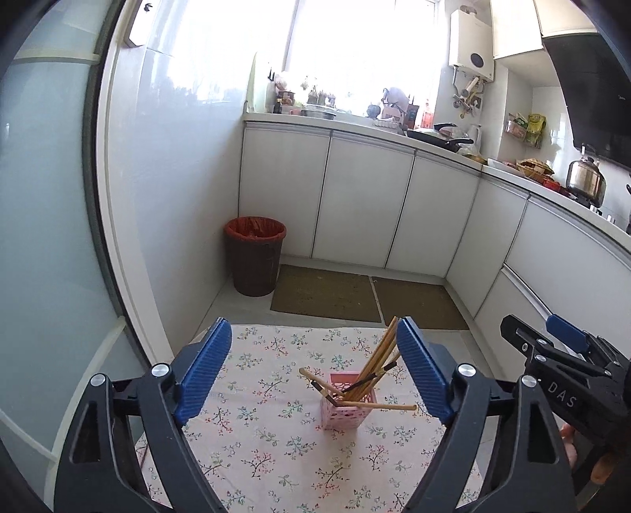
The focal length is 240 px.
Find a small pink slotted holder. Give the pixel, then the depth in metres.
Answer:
(344, 410), 0.322 metres

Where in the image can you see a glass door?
(47,257)

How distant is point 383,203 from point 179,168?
90.4cm

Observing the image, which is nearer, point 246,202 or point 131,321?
point 131,321

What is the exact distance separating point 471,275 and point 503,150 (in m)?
0.894

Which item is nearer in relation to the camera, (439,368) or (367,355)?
(439,368)

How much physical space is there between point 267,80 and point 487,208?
4.444 ft

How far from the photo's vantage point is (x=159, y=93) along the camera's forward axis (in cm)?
36.1

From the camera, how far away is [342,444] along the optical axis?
341mm

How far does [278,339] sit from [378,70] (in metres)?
1.780

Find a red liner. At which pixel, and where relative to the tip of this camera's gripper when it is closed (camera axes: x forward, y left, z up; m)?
[256, 228], offset (1.000, 0.283, 0.175)

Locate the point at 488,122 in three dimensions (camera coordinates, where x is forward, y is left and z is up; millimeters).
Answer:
(1190, -1225, 955)

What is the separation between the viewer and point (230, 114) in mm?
791

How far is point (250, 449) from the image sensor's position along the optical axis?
308mm

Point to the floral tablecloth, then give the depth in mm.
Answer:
[256,446], 316 mm

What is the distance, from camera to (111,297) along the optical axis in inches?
10.19

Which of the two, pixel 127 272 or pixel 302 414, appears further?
pixel 302 414

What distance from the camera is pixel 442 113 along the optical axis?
4.354ft

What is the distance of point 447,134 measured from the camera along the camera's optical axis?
3.793ft

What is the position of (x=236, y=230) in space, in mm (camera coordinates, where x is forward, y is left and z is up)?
(1057, 356, 126)

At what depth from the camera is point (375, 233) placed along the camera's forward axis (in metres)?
1.208
